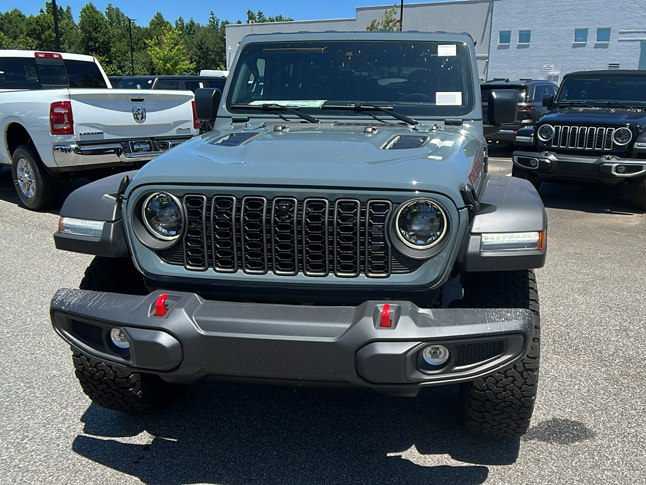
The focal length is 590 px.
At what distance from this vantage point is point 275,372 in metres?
2.11

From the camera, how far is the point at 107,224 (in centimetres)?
258

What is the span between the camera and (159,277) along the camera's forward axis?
2433 millimetres

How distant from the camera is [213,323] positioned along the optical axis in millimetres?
2109

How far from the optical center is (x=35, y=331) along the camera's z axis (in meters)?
4.04

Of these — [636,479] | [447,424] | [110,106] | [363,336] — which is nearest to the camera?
[363,336]

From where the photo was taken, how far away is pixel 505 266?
2.29m

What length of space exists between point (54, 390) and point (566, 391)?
108 inches

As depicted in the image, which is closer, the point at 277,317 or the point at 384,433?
the point at 277,317

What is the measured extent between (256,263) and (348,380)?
59cm

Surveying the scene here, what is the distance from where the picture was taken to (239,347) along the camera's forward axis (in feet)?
6.82

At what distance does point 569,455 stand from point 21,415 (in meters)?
2.63

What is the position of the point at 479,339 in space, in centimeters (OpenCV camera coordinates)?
(55, 34, 203)

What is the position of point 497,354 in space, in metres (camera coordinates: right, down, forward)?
(0.64, 0.41, 2.13)

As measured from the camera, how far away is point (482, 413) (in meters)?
2.50

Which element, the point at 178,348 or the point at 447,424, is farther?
the point at 447,424

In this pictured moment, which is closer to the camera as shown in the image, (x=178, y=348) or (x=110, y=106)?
(x=178, y=348)

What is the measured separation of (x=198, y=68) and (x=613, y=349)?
75674 mm

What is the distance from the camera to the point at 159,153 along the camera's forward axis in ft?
25.6

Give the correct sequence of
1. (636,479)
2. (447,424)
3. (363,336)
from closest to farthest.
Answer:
(363,336)
(636,479)
(447,424)

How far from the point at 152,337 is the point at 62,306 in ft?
1.51

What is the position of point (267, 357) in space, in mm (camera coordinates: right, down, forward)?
(-194, 401, 2078)

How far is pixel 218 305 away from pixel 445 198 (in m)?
0.93
